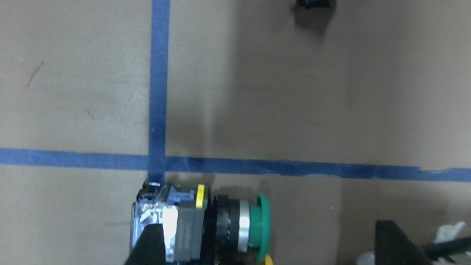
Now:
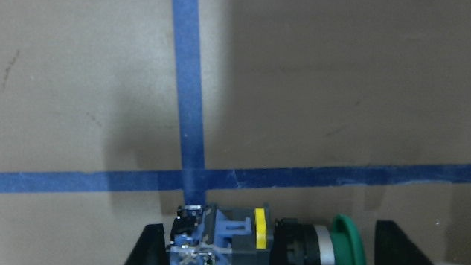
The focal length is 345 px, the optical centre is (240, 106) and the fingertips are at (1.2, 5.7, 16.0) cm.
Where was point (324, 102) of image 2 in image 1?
[251, 113]
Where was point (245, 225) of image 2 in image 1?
[189, 195]
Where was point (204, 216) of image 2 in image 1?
[161, 189]
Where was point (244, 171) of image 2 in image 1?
[193, 159]
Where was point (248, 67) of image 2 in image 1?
[199, 85]
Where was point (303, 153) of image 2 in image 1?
[236, 148]
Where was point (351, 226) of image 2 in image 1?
[263, 200]
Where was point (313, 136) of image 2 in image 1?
[243, 136]
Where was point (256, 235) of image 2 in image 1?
[196, 200]
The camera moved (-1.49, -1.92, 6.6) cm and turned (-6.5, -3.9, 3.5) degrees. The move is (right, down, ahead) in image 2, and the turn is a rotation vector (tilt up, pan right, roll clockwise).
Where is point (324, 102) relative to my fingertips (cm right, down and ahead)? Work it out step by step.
Same point in image 1: (251, 113)
Lens distortion: small
Corrected for the turn = (251, 113) rotated by (6.5, 3.9, -3.5) degrees = (274, 72)
Disparity in x = 274 - 324 = -50 px
Pixels from centre = 274 - 240 = 34 px
Depth = (focal length * move right - pixels from centre * move ahead) / disparity = (345 * (-1.49) - 34 * 6.6) / (-50) = (-514.05 - 224.4) / (-50) = -738.45 / (-50) = 14.8 cm
Right of the camera = (x - centre x) * depth / focal length = (324 - 240) * 14.8 / 345 = 3.6 cm
Down from the camera = (y - centre y) * depth / focal length = (102 - 106) * 14.8 / 345 = -0.2 cm
Offset = (right, down, depth) - fingertips = (3.6, -0.2, 14.8) - (1.2, 5.7, 16.0) = (2.4, -5.9, -1.2) cm
Would closing now pinch that exact spot? no
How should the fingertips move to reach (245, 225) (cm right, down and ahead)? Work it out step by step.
Same point in image 1: (189, 195)
Lens distortion: small
Corrected for the turn = (189, 195) rotated by (6.5, 3.9, -3.5) degrees = (218, 156)
Disparity in y = 156 - 225 = -69 px
Pixels from centre = 156 - 106 = 50 px
Depth = (focal length * move down - pixels from centre * move ahead) / disparity = (345 * (-1.92) - 50 * 6.6) / (-69) = (-662.4 - 330) / (-69) = -992.4 / (-69) = 14.4 cm
Right of the camera = (x - centre x) * depth / focal length = (245 - 240) * 14.4 / 345 = 0.2 cm
Down from the camera = (y - centre y) * depth / focal length = (225 - 106) * 14.4 / 345 = 5.0 cm
Offset = (right, down, depth) - fingertips = (0.2, 5.0, 14.4) - (1.2, 5.7, 16.0) = (-1.0, -0.7, -1.6) cm
Would closing now pinch that exact spot? yes
